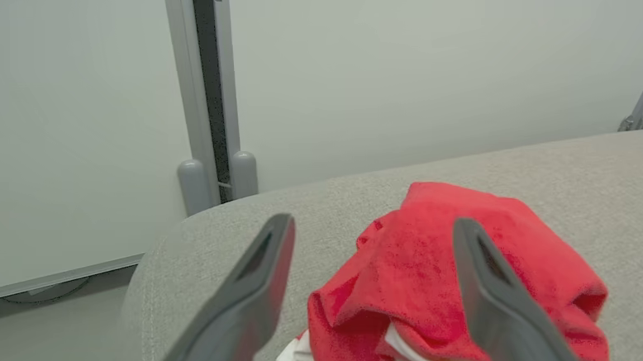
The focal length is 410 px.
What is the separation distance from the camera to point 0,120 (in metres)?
0.521

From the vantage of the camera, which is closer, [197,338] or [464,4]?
[197,338]

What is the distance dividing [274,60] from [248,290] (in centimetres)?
54.8

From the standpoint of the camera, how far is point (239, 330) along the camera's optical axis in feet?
0.242

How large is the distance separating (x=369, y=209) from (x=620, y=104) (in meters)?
0.854

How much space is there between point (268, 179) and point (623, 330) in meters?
0.553

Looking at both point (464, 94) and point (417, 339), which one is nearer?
point (417, 339)

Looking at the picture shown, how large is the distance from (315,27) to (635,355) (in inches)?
20.68

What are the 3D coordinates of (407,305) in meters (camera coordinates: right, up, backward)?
(0.036, -0.052, -0.162)

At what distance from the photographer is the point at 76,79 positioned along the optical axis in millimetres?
527

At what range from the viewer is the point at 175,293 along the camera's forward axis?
31.2 centimetres

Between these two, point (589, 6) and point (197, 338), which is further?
point (589, 6)

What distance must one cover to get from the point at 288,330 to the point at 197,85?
1.373ft

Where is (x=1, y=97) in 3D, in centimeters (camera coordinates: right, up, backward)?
(-36.7, 9.6, -51.0)

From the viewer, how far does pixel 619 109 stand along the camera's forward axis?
878 millimetres

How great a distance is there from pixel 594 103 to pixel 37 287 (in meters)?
1.107

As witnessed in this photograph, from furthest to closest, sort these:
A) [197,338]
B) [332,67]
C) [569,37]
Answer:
[569,37], [332,67], [197,338]

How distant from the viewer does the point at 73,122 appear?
55.1 centimetres

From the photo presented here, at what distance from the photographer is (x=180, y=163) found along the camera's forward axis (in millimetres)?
631

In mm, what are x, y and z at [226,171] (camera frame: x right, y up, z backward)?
(-148, 14, -669)

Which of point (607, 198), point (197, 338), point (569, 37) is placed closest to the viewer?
point (197, 338)

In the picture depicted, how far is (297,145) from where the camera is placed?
68.1 centimetres

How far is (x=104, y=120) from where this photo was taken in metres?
0.562
